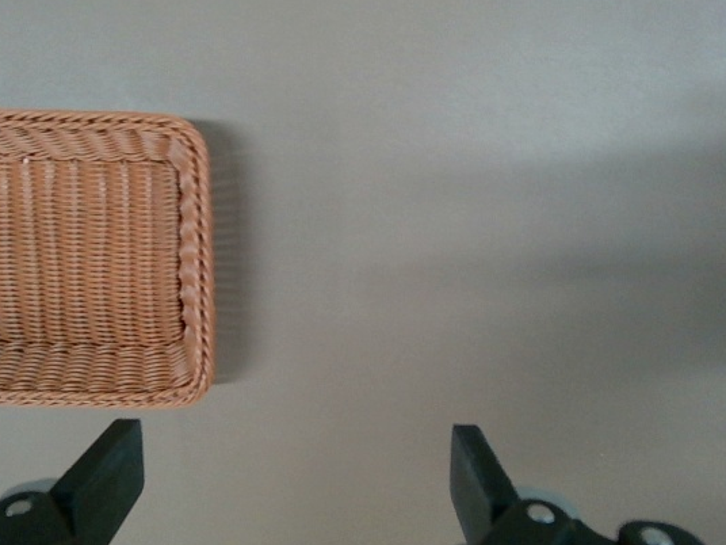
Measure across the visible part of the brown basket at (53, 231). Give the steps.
True size ≈ 24.4 cm
Edge pixels: (53, 111), (53, 404)
Apparent size = 404 − 111 = 293 px
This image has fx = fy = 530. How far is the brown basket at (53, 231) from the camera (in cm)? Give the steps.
Depth = focal length × true size ÷ apparent size = 530 × 24.4 ÷ 293 = 44.1 cm
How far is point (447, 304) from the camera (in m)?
0.513
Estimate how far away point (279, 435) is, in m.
0.527
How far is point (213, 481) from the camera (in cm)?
53.1
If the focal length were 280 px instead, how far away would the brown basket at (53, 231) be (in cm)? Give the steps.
Depth = focal length × true size ÷ apparent size = 280 × 24.4 ÷ 293 = 23.3 cm
